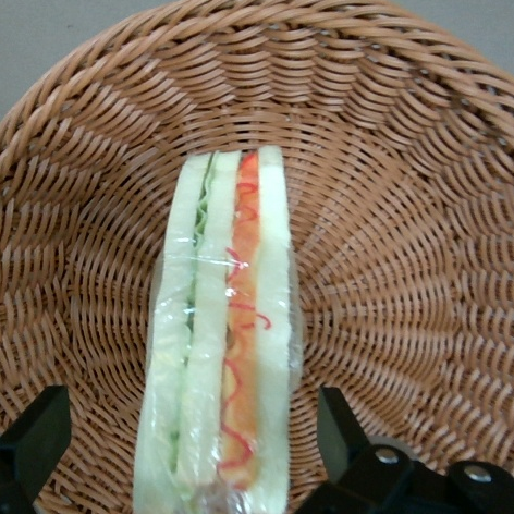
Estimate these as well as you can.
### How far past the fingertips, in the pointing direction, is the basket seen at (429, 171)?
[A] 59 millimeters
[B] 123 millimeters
[A]

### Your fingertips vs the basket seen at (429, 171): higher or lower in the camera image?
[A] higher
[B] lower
[B]

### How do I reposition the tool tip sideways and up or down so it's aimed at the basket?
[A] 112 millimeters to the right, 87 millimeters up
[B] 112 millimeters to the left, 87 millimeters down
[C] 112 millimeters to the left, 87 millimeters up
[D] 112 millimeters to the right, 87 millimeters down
[A]

